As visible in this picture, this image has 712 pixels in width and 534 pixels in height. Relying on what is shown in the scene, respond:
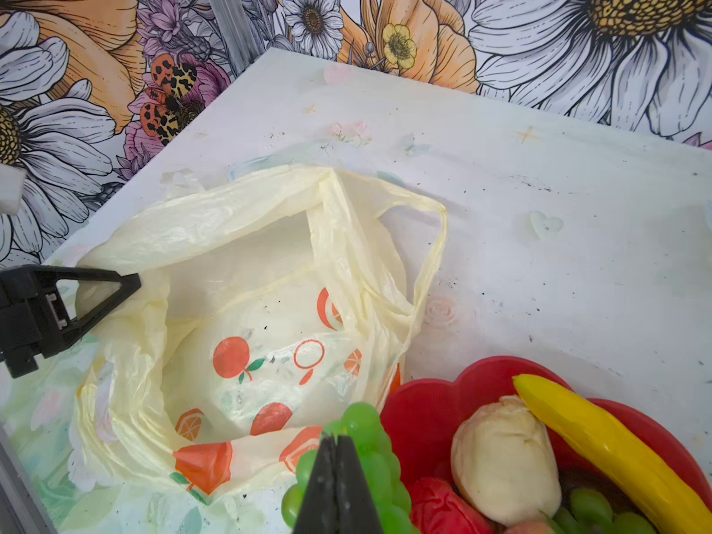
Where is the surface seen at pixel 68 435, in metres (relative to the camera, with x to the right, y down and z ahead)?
(-0.323, 0.176, 0.304)

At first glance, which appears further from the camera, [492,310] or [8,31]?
[8,31]

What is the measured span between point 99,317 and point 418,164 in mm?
397

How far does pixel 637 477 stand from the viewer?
18.3 cm

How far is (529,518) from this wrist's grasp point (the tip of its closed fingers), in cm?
17.6

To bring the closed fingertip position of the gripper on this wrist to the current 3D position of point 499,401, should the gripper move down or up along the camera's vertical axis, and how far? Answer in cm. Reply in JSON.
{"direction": "down", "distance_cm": 4.3}

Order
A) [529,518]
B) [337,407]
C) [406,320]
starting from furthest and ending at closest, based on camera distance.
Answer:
[337,407] > [406,320] > [529,518]

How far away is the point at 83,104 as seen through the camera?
46.1 cm

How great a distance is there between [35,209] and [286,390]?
1.672ft

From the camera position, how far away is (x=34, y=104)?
414 millimetres

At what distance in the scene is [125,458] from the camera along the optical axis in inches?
9.34

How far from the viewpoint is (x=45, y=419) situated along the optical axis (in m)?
0.32

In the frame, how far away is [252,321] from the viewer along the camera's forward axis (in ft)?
1.12

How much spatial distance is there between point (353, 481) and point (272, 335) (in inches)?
10.92

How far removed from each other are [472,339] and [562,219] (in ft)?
0.57

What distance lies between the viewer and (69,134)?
1.498 feet

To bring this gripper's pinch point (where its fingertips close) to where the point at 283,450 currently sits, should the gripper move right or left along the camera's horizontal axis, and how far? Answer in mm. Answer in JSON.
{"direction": "left", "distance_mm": 52}

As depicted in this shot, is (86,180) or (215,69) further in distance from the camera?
(215,69)

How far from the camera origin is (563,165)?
394 millimetres

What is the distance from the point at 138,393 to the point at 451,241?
0.35 metres

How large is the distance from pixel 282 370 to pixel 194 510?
5.50 inches

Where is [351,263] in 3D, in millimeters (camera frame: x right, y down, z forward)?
(-5, -2, 264)

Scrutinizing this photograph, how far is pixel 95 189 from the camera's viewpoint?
0.51 meters

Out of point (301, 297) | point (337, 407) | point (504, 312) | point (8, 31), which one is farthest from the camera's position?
point (8, 31)

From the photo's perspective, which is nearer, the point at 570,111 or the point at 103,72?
the point at 570,111

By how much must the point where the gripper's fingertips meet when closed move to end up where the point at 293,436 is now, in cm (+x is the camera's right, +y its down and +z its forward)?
(-4.5, 7.7, 14.9)

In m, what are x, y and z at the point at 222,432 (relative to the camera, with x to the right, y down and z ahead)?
(-0.136, 0.158, 0.287)
